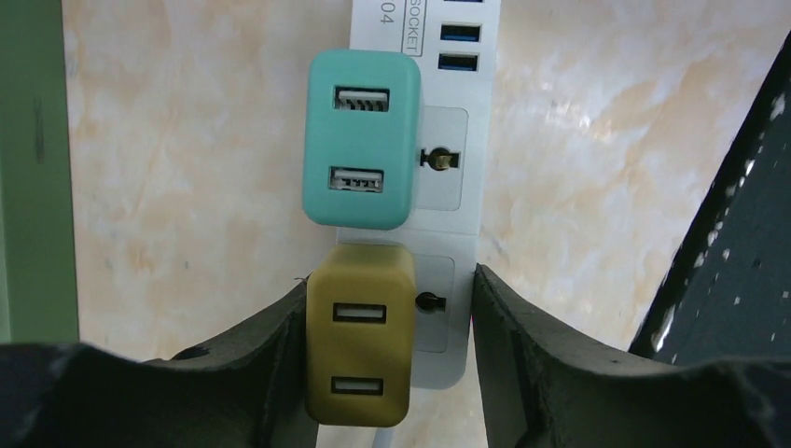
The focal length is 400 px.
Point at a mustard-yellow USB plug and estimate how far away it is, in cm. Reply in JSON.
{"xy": [361, 284], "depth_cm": 9.2}
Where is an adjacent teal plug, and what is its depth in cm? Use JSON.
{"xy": [364, 84], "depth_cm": 8.6}
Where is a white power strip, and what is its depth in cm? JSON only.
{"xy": [396, 25], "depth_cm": 12.4}
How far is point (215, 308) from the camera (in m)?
0.176
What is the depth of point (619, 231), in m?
0.161
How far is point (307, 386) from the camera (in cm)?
9.4
